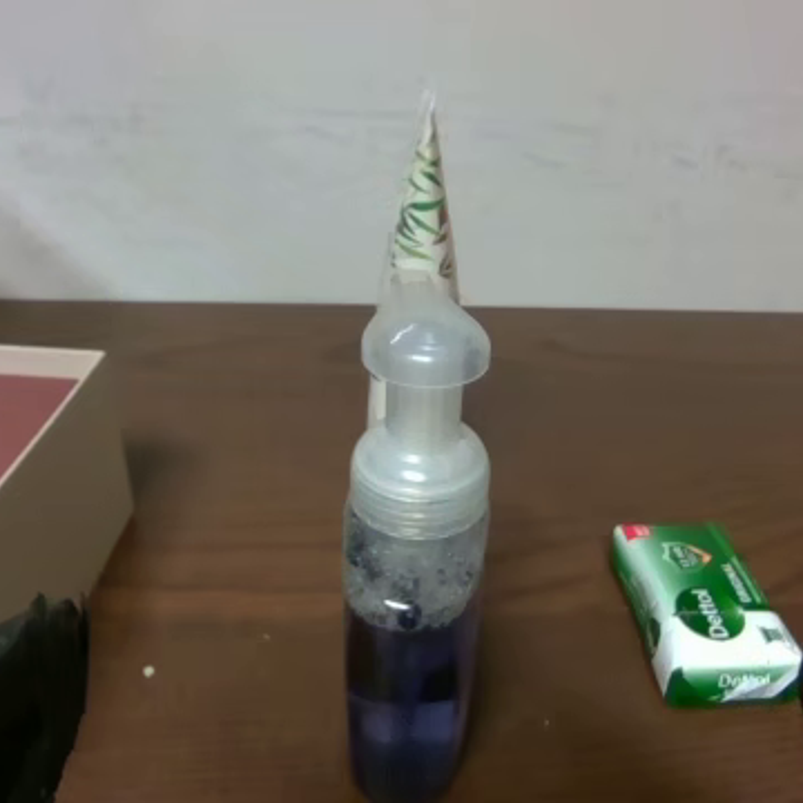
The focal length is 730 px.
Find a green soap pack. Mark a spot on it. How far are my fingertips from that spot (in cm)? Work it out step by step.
Where the fingertips would meet: at (440, 664), depth ≈ 9.5 cm
Green soap pack: at (723, 650), depth ≈ 28.1 cm
Forward = object depth − fingertip depth = 28.1 − 9.5 = 18.6 cm
Right of the fingertips ≈ 11.0 cm
Down from the fingertips ≈ 6.4 cm
Total distance = √(forward² + right² + down²) = √(18.6² + 11.0² + 6.4²) = 22.5 cm
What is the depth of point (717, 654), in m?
0.280
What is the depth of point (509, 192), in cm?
57.8
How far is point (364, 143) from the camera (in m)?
0.546
